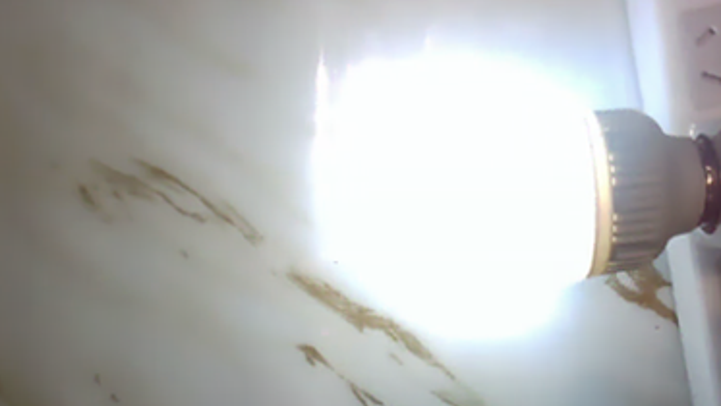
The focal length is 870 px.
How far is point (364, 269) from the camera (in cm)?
34.2
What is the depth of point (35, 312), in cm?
35.0
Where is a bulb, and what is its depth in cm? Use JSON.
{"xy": [459, 145], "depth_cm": 33.5}
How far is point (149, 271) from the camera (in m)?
0.346
